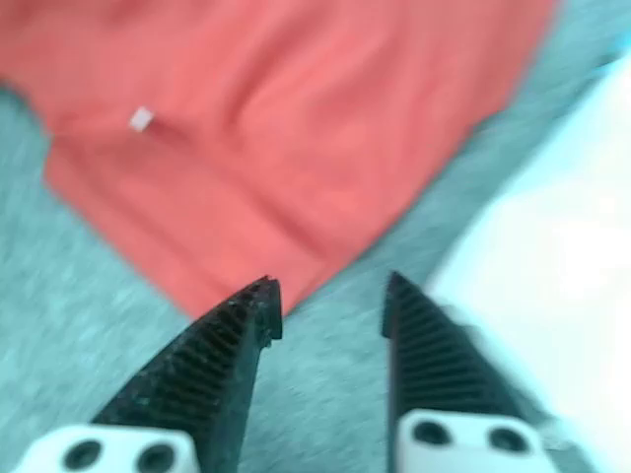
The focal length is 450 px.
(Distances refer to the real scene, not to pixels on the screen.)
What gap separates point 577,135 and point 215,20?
157 mm

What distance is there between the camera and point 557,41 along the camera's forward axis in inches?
8.24

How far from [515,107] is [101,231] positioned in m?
0.193

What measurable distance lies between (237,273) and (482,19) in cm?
15.7

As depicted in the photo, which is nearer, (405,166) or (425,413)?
(425,413)

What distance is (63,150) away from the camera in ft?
0.578

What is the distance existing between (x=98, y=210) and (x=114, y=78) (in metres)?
0.053

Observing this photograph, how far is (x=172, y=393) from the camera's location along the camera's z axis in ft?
0.289

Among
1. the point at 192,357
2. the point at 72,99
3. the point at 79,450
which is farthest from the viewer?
the point at 72,99

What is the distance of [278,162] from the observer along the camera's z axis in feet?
0.636

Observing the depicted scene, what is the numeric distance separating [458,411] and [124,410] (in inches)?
2.43

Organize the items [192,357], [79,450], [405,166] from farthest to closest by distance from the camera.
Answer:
1. [405,166]
2. [192,357]
3. [79,450]

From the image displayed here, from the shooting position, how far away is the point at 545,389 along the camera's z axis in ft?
0.619

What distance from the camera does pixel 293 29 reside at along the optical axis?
0.606 feet

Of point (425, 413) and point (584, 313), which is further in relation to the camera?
point (584, 313)

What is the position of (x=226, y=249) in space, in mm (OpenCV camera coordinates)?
(-37, 8, 197)

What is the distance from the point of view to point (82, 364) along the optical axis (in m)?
0.191

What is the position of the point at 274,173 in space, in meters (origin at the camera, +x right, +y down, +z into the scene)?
(-0.016, -0.025, 0.194)

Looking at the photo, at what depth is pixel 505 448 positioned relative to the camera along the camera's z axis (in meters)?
0.074

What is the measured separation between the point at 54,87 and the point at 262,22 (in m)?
0.084

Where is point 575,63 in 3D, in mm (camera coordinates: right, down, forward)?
(126, -80, 213)

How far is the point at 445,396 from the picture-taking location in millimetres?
87

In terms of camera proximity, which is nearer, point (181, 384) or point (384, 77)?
point (181, 384)
